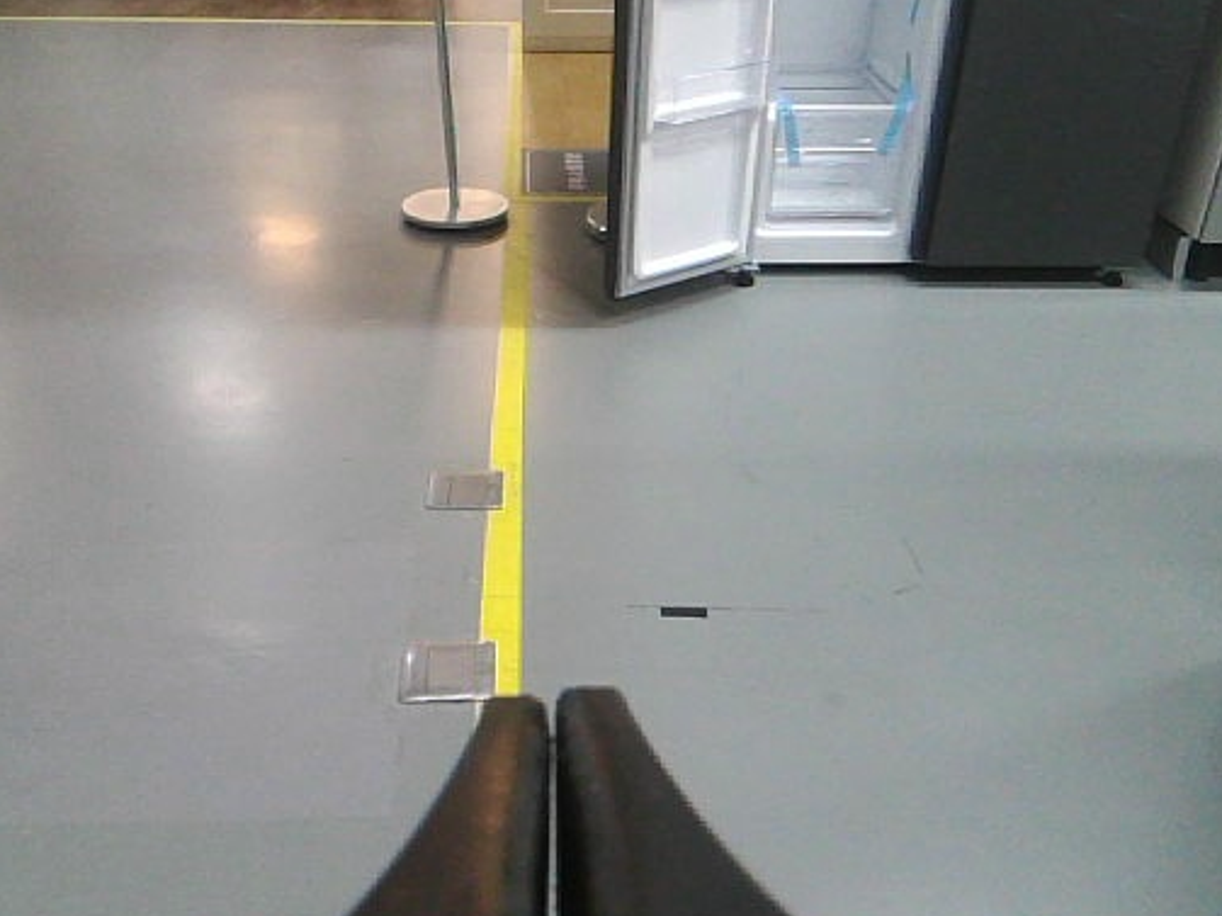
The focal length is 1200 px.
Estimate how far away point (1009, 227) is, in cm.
256.1
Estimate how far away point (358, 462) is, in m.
1.95
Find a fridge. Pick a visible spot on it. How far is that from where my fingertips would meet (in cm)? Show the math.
Where the fingertips would meet: at (548, 772), depth ~ 12.0 cm
Fridge: at (946, 103), depth ~ 245.9 cm
Forward = object depth - fingertip depth = 245.9 - 12.0 = 233.9 cm
Right of the fingertips ~ 81.4 cm
Down from the fingertips ~ -78.3 cm
Distance = sqrt(forward**2 + right**2 + down**2) = sqrt(233.9**2 + 81.4**2 + (-78.3)**2) = 259.7 cm
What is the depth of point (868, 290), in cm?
257.2
